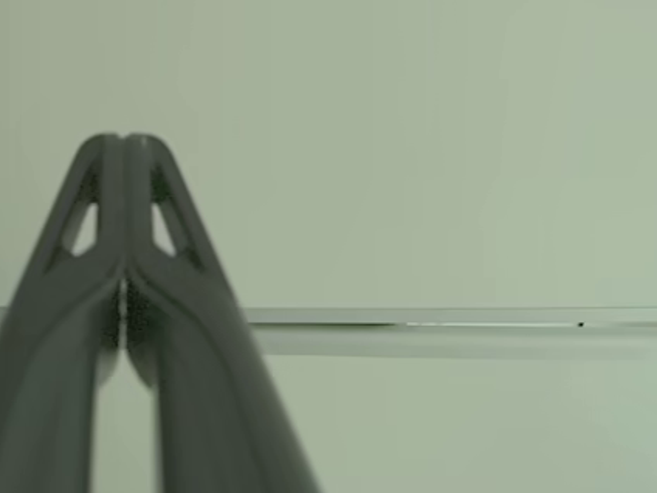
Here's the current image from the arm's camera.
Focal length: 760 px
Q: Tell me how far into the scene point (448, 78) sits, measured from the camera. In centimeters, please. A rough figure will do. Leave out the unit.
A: 74
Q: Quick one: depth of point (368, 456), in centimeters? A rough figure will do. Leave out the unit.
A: 115
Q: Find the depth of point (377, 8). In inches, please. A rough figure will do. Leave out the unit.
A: 27
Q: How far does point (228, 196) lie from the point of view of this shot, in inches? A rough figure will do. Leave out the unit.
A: 32
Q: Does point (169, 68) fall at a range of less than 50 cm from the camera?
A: No.
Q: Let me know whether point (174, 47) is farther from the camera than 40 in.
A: No.
